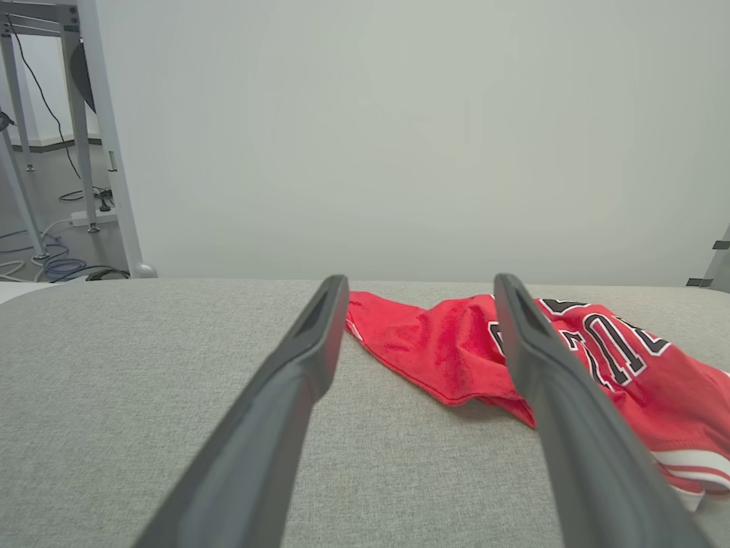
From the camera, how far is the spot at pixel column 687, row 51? That's 0.539 m.
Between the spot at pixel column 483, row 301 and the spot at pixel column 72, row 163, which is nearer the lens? the spot at pixel column 483, row 301
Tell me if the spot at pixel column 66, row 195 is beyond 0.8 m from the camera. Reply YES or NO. YES.
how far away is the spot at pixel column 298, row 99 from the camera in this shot Somewhere near 0.607 m.
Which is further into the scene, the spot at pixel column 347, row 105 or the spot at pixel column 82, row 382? I think the spot at pixel column 347, row 105.
